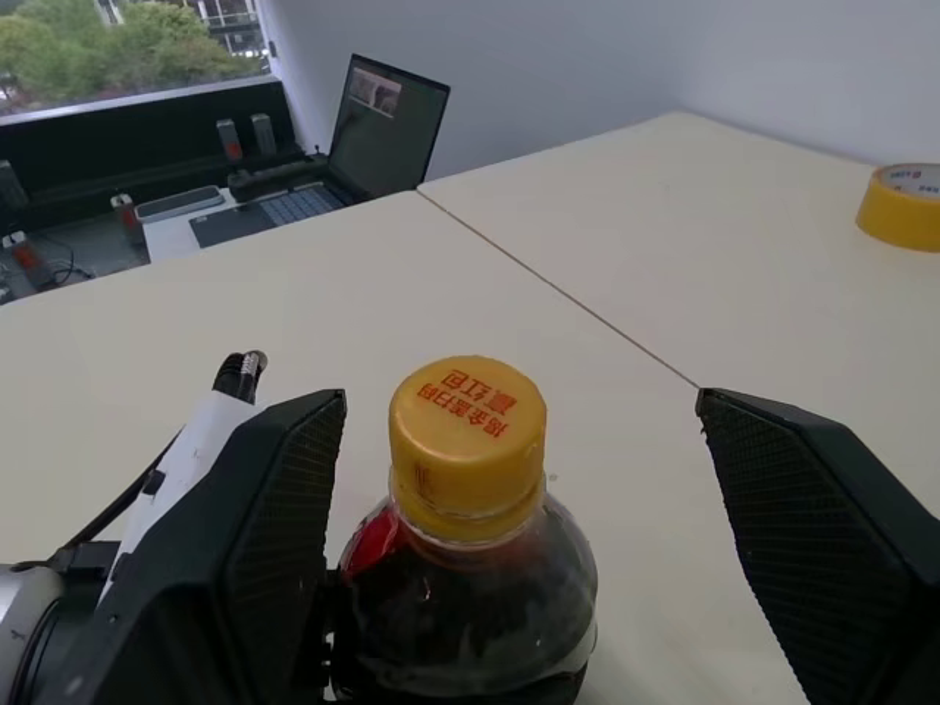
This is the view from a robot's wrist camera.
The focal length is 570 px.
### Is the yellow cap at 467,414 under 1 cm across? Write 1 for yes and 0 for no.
0

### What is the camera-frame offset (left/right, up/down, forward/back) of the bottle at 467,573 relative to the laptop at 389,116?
Right: 11.9 cm; down: 40.7 cm; back: 74.3 cm.

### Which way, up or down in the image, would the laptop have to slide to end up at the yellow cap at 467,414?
Down.

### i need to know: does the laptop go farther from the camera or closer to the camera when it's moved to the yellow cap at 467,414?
Closer.

